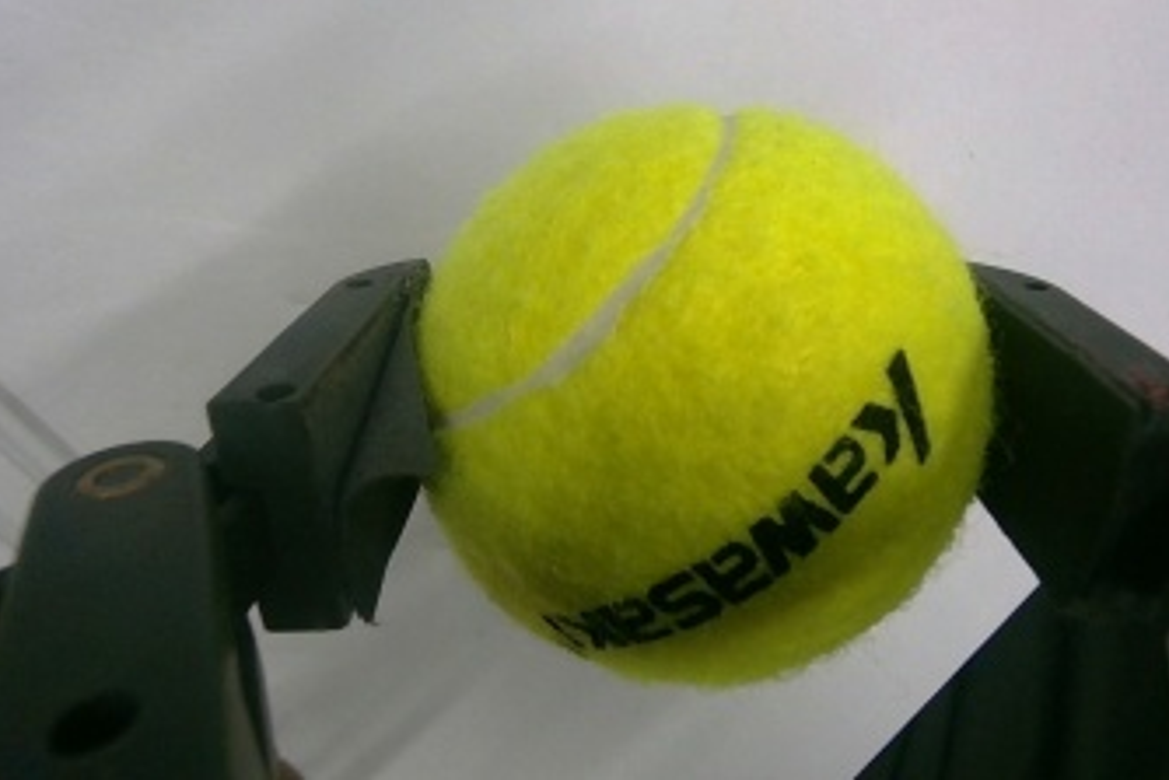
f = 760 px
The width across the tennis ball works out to 0.054 metres.
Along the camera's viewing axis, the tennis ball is 0.060 metres out.
